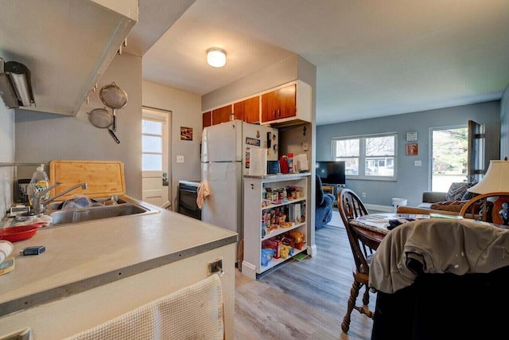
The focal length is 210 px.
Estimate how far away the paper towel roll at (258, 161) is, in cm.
234.6
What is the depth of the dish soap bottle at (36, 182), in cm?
121.8
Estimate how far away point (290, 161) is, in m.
2.758
